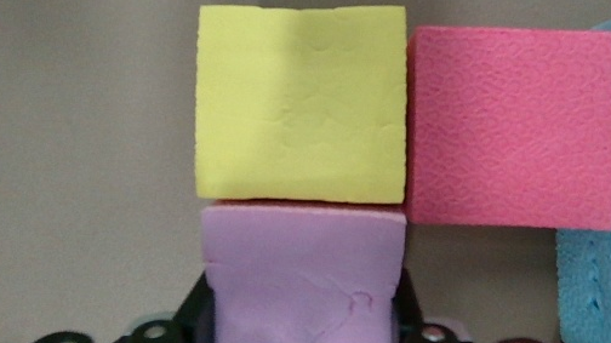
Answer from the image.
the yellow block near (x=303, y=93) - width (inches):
2.5
